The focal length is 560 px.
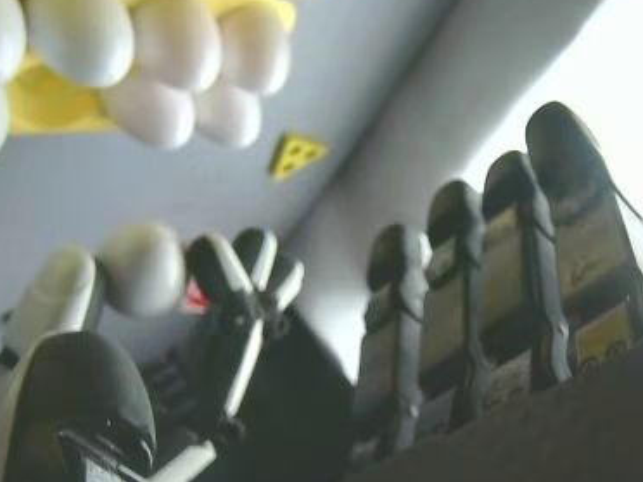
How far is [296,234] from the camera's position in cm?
61.6

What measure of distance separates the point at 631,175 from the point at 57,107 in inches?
13.84

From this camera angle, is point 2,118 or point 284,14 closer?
point 2,118

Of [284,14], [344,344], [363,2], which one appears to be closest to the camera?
[284,14]

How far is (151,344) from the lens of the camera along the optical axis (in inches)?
25.25

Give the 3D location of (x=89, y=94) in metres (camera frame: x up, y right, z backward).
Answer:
(0.068, -0.109, -0.298)

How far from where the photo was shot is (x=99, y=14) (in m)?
0.238

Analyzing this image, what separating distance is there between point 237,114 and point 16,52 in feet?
0.375

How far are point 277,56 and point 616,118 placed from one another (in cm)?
23.7

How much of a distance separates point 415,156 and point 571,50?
5.87 inches

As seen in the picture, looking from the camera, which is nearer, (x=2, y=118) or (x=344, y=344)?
(x=2, y=118)

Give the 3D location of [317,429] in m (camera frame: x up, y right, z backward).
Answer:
(-0.239, -0.007, -0.695)

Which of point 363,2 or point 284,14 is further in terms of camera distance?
point 363,2

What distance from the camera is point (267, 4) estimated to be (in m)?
0.300

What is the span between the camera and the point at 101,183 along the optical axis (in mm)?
386

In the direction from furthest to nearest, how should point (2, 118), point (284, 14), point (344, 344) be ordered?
1. point (344, 344)
2. point (284, 14)
3. point (2, 118)

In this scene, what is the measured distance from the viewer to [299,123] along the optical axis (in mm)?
452

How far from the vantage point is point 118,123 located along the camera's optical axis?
11.66 inches

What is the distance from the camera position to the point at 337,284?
595mm

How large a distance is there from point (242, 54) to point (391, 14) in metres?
0.157

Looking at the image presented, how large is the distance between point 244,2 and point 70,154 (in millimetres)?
137

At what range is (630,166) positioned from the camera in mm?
381

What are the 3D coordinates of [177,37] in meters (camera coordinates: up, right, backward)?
(0.085, -0.060, -0.263)
